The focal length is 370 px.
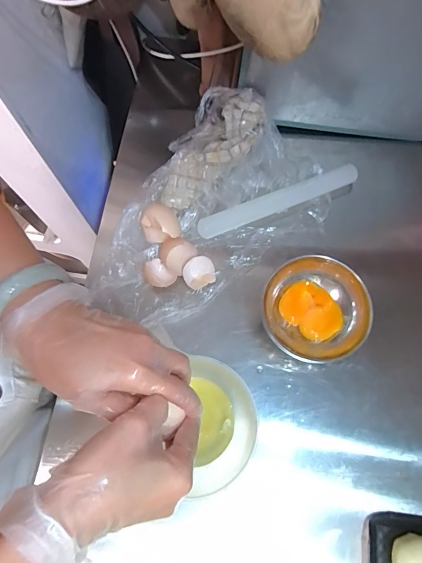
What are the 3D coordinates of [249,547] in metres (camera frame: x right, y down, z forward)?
(0.039, 0.271, 0.380)

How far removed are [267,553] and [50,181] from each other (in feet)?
1.98

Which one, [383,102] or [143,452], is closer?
[143,452]

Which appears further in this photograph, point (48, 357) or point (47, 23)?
point (47, 23)

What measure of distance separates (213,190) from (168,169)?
0.06 m

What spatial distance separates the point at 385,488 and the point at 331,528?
7.1 cm

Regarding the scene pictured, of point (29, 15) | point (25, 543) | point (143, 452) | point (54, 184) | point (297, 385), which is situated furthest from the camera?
point (54, 184)

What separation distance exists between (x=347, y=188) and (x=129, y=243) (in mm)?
302

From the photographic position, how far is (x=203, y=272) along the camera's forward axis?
46.1 centimetres

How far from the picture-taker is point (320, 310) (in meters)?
0.43

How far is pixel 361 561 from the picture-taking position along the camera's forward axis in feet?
1.22

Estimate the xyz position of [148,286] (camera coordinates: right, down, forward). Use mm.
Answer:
(-77, 7, 461)

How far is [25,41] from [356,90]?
0.43m

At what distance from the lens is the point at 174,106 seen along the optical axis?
608 mm

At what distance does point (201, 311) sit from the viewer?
44.7 centimetres

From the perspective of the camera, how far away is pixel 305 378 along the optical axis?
0.43 m

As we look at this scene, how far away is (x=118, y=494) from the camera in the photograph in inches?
8.65

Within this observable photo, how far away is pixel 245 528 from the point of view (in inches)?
15.18

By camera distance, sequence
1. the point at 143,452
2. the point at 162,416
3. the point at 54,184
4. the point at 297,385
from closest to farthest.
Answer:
the point at 143,452 → the point at 162,416 → the point at 297,385 → the point at 54,184

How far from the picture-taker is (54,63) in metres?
0.55

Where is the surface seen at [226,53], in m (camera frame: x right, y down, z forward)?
(0.020, -0.288, 0.471)

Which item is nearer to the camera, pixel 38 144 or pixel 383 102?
pixel 383 102

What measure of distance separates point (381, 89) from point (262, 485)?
0.48 m
